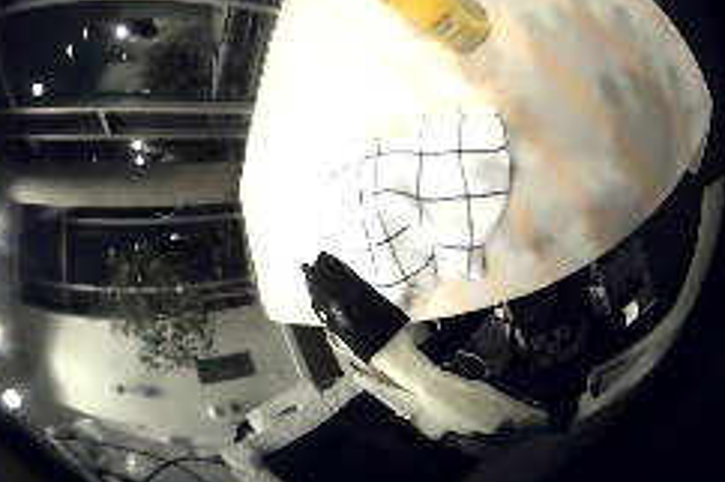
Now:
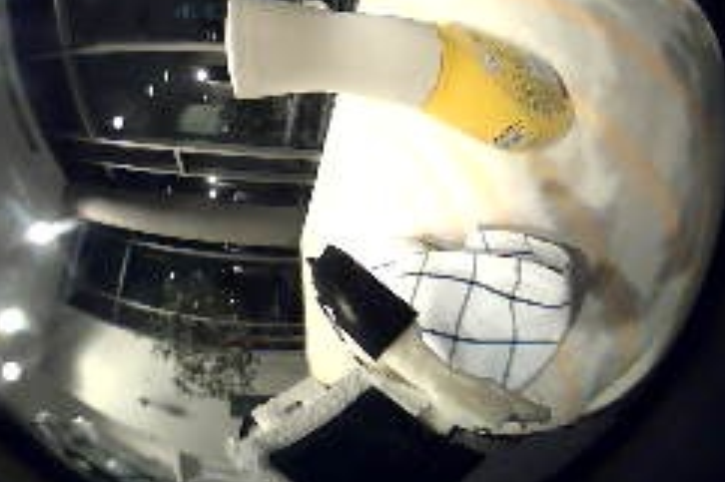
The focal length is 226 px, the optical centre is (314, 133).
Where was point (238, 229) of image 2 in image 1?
[171, 190]
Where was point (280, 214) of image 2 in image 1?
[212, 169]
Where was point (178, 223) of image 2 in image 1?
[111, 192]
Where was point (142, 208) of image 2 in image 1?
[72, 181]
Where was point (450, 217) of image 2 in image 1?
[393, 117]
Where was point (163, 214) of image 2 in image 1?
[94, 184]
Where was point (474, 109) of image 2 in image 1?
out of view
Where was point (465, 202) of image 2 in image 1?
[405, 102]
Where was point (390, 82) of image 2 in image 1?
out of view
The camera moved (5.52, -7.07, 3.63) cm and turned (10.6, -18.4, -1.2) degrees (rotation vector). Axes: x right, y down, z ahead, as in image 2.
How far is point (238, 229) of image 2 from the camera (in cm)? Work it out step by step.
In image 1: (171, 190)
Lens distortion: too large to triangulate
Depth: about 261.0 cm
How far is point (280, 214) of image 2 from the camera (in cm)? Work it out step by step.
In image 1: (212, 169)
Lens distortion: small
Corrected for the turn = (212, 169) rotated by (-10.6, 18.4, 1.2) degrees = (287, 207)
Shift in x = 287 - 280 = 7 px, too small to triangulate
Depth: about 274.4 cm
